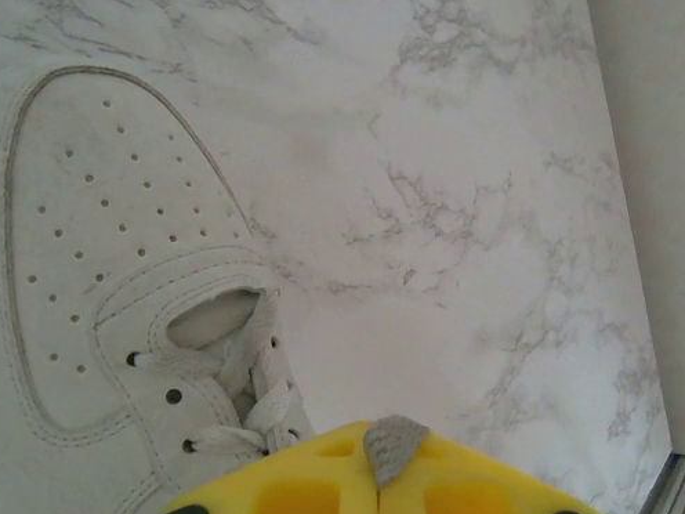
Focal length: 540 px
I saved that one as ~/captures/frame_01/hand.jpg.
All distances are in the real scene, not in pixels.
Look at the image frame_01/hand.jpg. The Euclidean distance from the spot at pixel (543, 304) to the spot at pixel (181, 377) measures 35.3 centimetres.
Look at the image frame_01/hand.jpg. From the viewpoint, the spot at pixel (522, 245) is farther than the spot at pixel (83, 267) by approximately 27.9 centimetres.
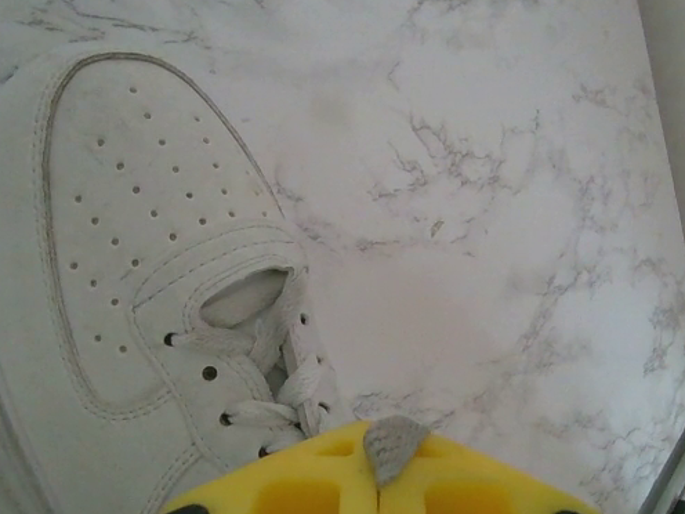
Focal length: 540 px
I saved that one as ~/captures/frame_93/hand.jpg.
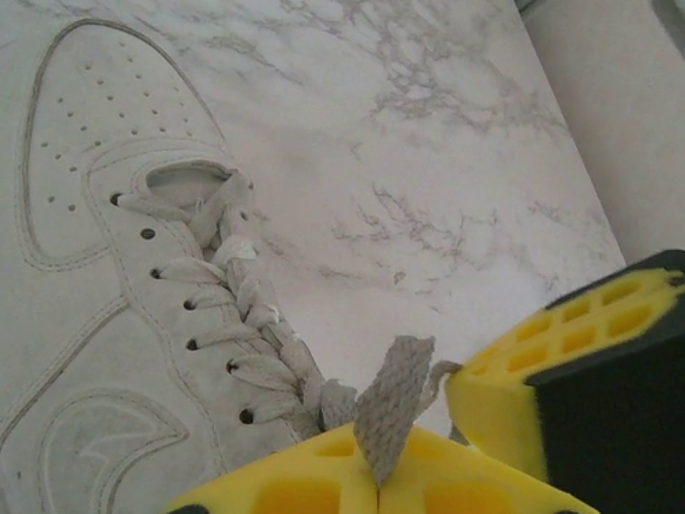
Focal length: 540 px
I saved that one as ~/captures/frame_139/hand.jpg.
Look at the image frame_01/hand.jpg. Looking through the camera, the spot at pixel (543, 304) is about 42.5 centimetres away.
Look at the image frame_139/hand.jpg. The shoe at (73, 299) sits 14.9 centimetres from the camera.
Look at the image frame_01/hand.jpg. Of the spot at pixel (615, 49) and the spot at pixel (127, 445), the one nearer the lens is the spot at pixel (127, 445).
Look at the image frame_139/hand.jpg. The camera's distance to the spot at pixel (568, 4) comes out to 71.3 centimetres.
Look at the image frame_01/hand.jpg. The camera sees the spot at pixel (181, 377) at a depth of 13.6 centimetres.
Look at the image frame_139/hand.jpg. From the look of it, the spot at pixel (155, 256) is 15.4 centimetres from the camera.
